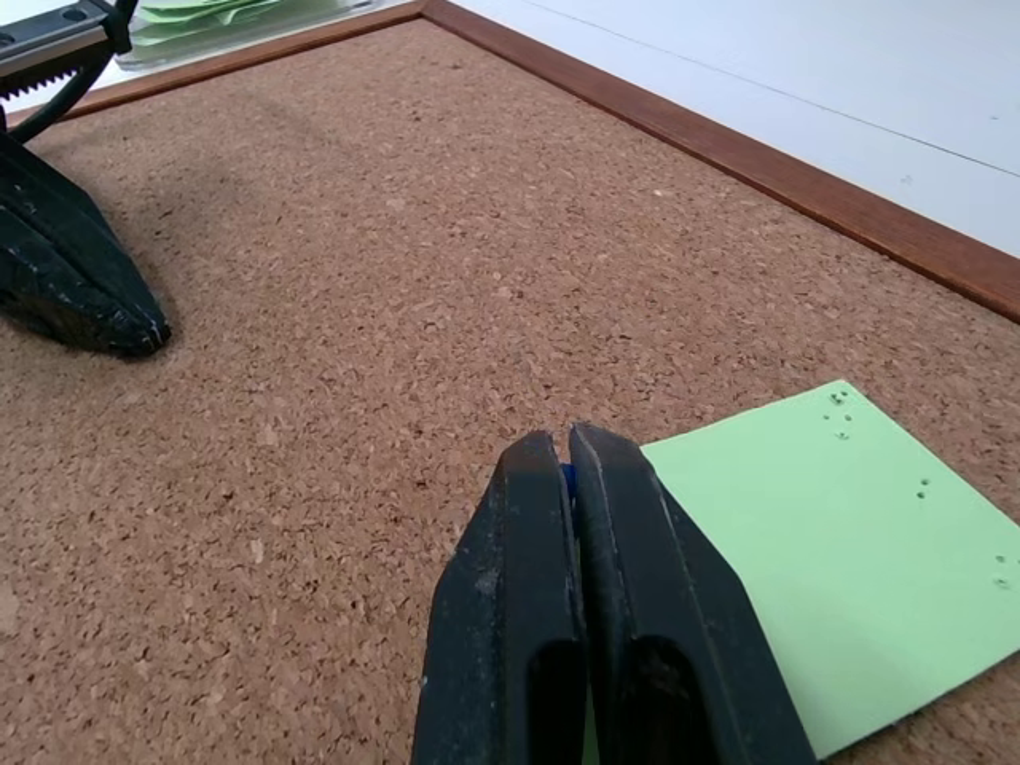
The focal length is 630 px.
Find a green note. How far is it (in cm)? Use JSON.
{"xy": [877, 566], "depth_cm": 9.3}
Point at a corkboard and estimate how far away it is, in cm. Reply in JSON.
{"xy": [411, 258], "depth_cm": 15.9}
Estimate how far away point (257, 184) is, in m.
0.192
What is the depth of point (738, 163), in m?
0.176
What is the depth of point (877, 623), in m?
0.086
